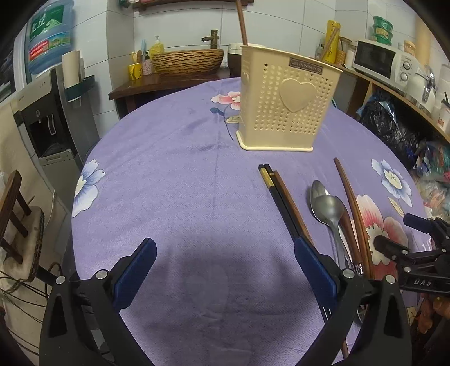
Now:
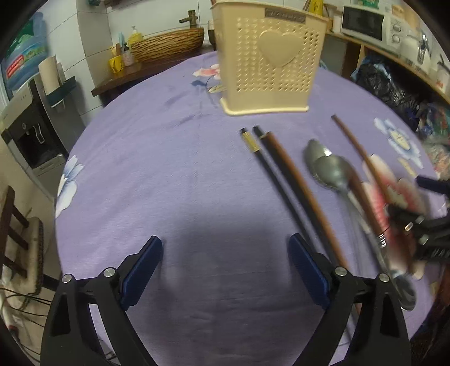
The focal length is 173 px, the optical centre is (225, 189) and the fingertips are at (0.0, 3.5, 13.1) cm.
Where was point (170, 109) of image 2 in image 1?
[191, 134]
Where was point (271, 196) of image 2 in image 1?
[275, 226]
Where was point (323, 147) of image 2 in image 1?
[324, 188]
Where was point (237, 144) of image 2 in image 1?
[250, 179]
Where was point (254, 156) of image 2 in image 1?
[265, 191]
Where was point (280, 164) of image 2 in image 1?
[284, 199]
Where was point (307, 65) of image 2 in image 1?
[317, 111]
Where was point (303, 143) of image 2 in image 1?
[306, 183]
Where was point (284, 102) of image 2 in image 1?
[293, 142]
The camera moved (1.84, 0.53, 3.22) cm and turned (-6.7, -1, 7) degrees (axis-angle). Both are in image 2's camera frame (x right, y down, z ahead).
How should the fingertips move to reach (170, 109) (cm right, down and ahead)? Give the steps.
Match in image 1: (191, 134)
Lens distortion: too large to triangulate
Estimated depth: about 23.5 cm
Right of the camera: about -8.4 cm
Down from the camera: about -12.1 cm
Offset = (right, down, depth) - fingertips = (-8.4, -12.1, 23.5) - (0.0, 3.5, 13.1) = (-8.4, -15.6, 10.4) cm
Is that point where the fingertips would close? no
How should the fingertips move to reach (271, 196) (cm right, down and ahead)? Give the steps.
Match in image 1: (275, 226)
Lens distortion: small
Without the rotation = (275, 226) rotated by (6.7, 1, -7) degrees = (280, 199)
Parallax in x = 280 - 271 = 9 px, too small to triangulate
Estimated depth: about 14.0 cm
Right of the camera = (x - centre x) * depth / focal length = (271 - 225) * 14.0 / 173 = 3.7 cm
Down from the camera = (y - centre y) * depth / focal length = (196 - 189) * 14.0 / 173 = 0.6 cm
Offset = (right, down, depth) - fingertips = (3.7, 0.6, 14.0) - (0.0, 3.5, 13.1) = (3.7, -2.9, 0.9) cm
Is that point where the fingertips would close? no
